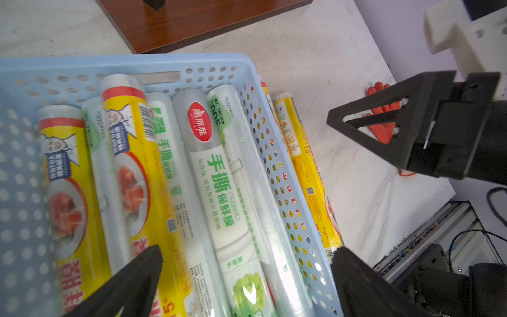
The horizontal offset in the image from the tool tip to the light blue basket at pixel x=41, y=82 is 19.3 centimetres left.
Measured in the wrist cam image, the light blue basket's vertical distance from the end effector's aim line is 7.1 centimetres up.
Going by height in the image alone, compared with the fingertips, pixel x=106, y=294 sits lower.
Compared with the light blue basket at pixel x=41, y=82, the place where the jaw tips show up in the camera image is lower.
